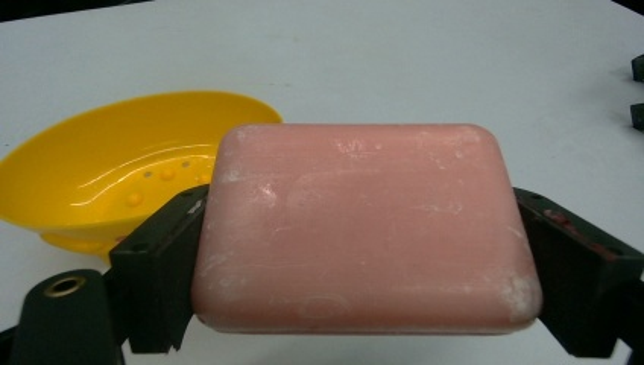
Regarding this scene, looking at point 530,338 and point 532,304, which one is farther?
point 530,338

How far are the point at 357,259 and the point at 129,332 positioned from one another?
0.047 metres

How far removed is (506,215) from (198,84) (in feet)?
0.838

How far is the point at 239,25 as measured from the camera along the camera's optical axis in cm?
32.3

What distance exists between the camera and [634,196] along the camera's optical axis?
0.232 meters

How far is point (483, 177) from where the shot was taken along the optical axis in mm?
76

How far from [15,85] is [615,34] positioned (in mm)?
591

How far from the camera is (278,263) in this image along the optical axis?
67 millimetres

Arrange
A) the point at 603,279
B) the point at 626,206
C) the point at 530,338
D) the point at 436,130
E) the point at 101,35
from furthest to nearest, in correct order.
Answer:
the point at 101,35, the point at 626,206, the point at 530,338, the point at 436,130, the point at 603,279

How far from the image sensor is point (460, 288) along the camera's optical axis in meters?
0.065

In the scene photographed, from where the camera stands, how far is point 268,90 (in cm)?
26.8

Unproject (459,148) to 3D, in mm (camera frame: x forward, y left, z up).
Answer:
(79, -33, 8)

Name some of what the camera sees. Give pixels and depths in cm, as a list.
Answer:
- yellow soap dish (114, 174): 17.2 cm

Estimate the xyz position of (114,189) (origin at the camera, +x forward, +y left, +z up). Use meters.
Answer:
(0.170, 0.108, -0.003)

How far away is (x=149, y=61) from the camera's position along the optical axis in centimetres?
27.9

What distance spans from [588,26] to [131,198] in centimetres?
49.8

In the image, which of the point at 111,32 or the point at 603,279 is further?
the point at 111,32

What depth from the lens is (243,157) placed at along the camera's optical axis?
0.258ft
